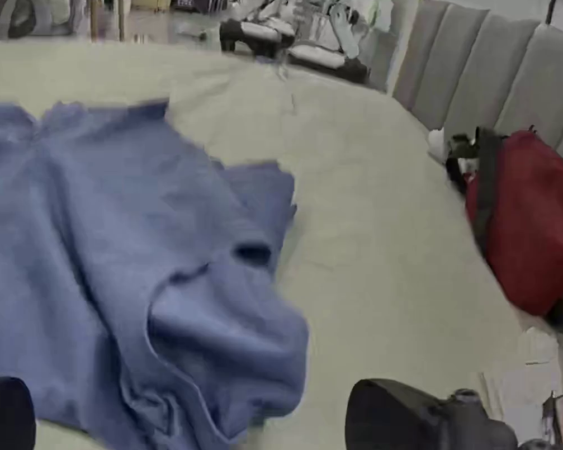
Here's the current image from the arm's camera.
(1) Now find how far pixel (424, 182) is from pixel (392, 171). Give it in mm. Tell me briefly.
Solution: The segment joining pixel (392, 171) and pixel (424, 182) has a length of 64 millimeters.
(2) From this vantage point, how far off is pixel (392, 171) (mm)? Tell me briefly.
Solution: Pixel (392, 171) appears at a camera distance of 484 millimeters.
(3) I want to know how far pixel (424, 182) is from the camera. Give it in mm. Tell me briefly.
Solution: Along the camera's viewing axis, pixel (424, 182) is 496 millimeters out.
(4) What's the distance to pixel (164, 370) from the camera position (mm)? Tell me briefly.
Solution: Pixel (164, 370) sits 137 millimeters from the camera.
